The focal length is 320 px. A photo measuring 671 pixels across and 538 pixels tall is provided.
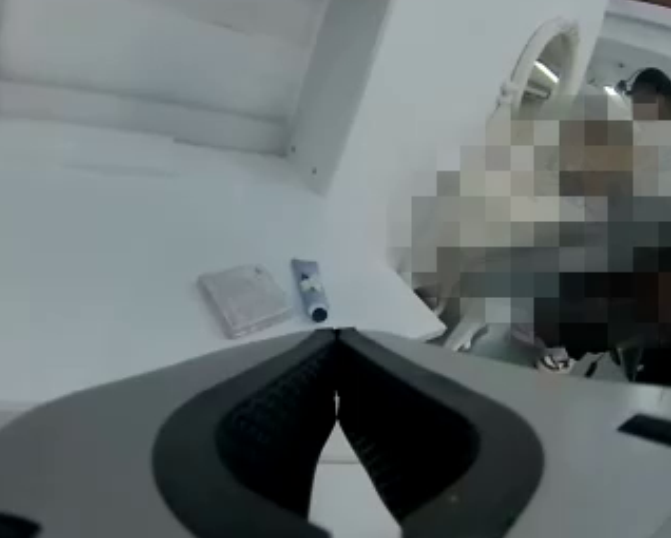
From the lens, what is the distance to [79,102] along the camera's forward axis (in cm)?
47.9

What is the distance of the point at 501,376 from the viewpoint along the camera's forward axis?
8.1cm

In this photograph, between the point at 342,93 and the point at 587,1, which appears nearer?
the point at 342,93

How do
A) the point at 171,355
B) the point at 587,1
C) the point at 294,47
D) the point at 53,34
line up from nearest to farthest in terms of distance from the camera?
the point at 171,355 → the point at 53,34 → the point at 294,47 → the point at 587,1

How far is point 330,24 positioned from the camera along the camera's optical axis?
1.898 feet

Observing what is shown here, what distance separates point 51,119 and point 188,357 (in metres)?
0.602

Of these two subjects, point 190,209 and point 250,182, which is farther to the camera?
point 250,182

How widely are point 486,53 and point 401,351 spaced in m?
1.244

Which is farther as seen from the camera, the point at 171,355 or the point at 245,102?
the point at 245,102

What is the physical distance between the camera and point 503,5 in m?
0.795

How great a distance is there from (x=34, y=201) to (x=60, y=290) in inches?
6.82

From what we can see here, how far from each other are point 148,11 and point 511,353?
205.5 cm

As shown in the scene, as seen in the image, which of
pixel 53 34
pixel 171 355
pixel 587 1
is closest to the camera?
pixel 171 355

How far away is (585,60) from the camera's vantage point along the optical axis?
1.258 m

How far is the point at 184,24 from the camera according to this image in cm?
48.4

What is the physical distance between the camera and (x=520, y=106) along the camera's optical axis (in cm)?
114.2

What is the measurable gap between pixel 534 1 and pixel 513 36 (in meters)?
0.199

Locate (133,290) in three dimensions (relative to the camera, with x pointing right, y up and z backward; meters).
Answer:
(-0.208, -0.031, -0.311)

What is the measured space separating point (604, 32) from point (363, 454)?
451.7 centimetres

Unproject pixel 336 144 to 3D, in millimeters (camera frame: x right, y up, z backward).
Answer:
(2, 251, -614)

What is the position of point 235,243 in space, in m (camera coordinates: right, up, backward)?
(-0.139, 0.032, -0.437)

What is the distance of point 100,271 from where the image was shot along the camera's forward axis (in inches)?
12.11

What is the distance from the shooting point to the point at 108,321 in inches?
10.71
